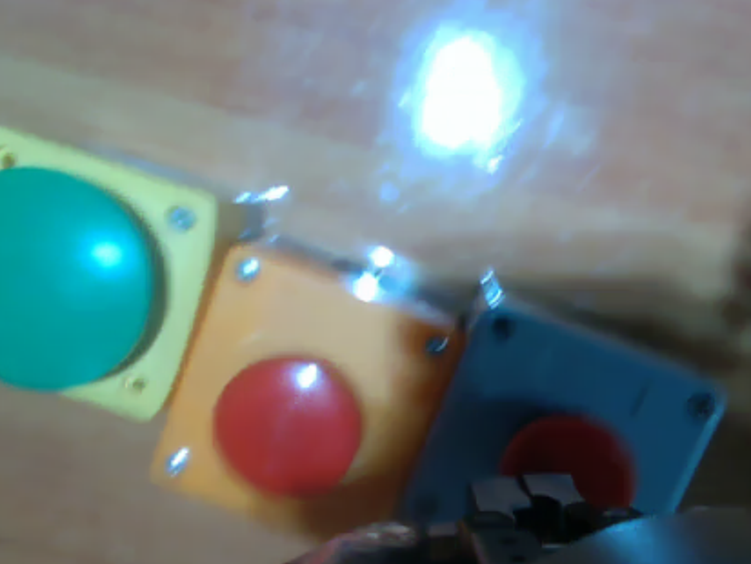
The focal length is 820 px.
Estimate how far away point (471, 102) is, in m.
0.289
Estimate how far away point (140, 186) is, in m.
0.234
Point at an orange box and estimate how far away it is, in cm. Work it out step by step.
Pixel: (370, 353)
Endpoints: (262, 520), (348, 285)
Apparent span = sqrt((348 - 262)**2 + (520 - 285)**2) = 250 px
True span ~ 7.6 cm
Distance from the camera = focal length * true span / apparent span = 820 * 7.6 / 250 = 24.9 cm
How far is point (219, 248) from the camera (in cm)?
24.8
